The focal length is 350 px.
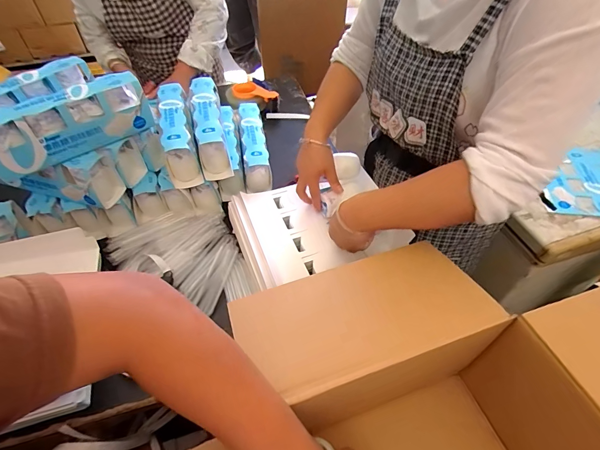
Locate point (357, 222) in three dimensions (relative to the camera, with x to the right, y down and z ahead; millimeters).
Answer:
(90, -3, 535)

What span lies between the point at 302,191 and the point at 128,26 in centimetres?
82.6

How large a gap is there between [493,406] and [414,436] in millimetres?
125

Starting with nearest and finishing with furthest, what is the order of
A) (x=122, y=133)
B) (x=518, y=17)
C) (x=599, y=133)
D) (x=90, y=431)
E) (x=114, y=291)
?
(x=114, y=291) < (x=518, y=17) < (x=90, y=431) < (x=122, y=133) < (x=599, y=133)

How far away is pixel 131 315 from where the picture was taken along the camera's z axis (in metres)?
0.249

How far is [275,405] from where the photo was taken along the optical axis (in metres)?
0.299

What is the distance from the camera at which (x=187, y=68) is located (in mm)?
1025

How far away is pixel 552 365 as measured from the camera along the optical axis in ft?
1.541

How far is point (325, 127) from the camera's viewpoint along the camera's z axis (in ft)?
2.251

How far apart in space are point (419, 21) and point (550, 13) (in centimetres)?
19.1

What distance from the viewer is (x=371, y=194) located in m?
0.523

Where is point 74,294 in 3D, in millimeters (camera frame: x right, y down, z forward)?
(-156, 48, 240)

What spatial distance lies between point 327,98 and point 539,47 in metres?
0.377

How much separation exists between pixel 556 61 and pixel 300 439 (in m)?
0.462

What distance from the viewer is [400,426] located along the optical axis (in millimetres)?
511

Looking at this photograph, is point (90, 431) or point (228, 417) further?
point (90, 431)

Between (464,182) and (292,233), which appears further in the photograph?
(292,233)

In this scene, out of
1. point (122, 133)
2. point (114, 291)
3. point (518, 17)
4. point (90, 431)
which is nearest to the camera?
point (114, 291)

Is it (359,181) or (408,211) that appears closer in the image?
(408,211)

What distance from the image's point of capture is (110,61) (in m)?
1.114

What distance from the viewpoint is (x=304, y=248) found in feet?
2.289

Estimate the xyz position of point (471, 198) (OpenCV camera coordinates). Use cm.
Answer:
(21.8, -3.4, 44.0)

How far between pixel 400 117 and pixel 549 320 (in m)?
0.375
